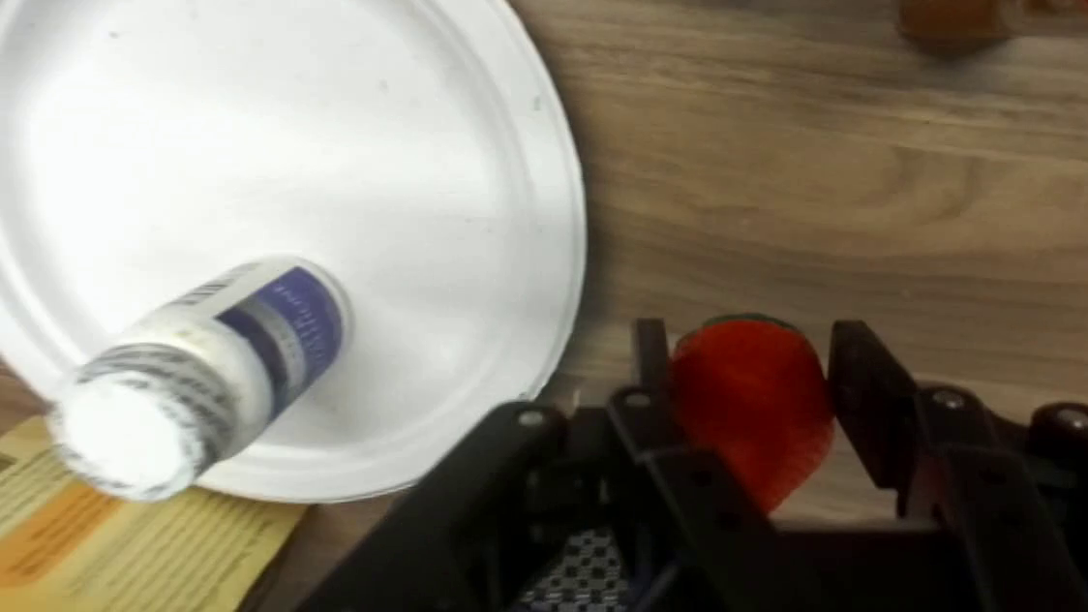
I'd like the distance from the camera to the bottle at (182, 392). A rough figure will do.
Its depth is about 17 centimeters.
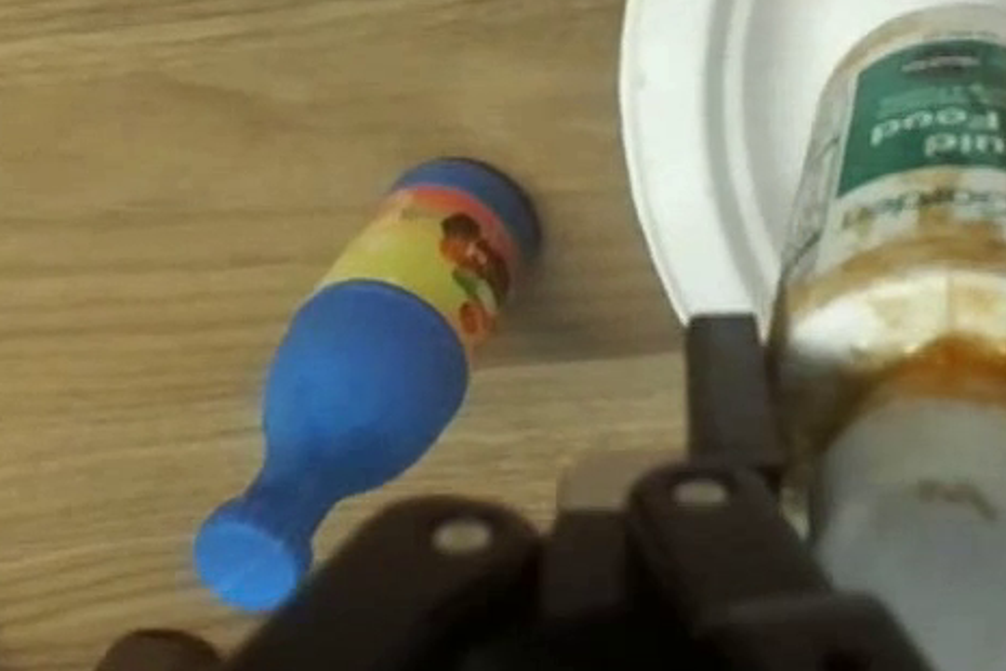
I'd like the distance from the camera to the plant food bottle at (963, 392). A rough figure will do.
Its depth is about 15 centimeters.
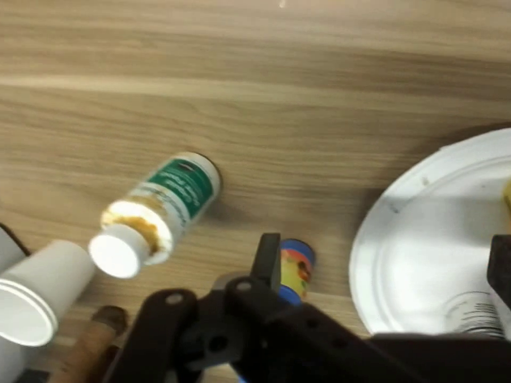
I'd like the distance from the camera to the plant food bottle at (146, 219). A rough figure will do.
Its depth is about 21 centimeters.
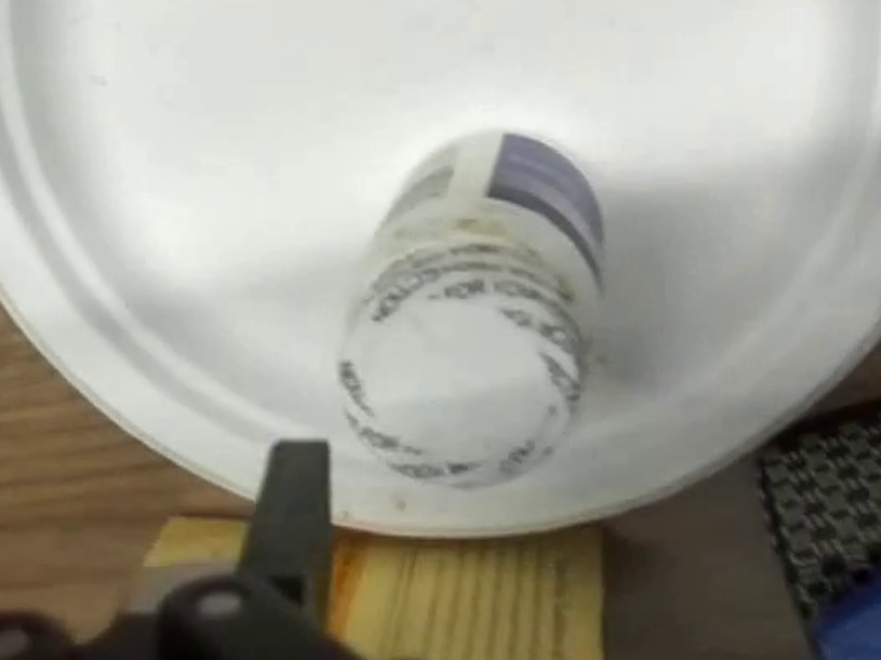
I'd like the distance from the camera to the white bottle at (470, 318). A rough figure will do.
Its depth is about 19 centimeters.
